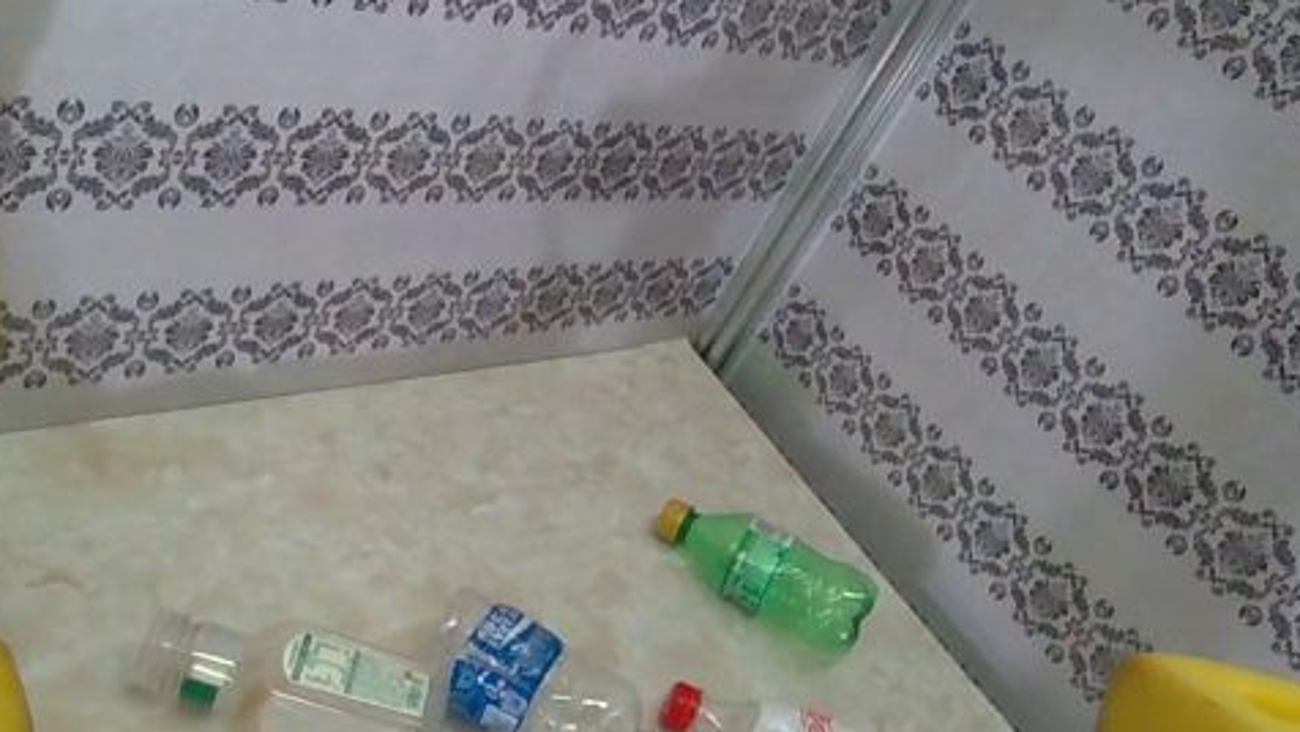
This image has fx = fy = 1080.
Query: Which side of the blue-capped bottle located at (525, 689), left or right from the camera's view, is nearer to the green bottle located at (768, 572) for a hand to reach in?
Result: right
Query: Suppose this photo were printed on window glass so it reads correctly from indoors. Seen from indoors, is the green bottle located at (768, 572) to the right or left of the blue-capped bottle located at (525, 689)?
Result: right
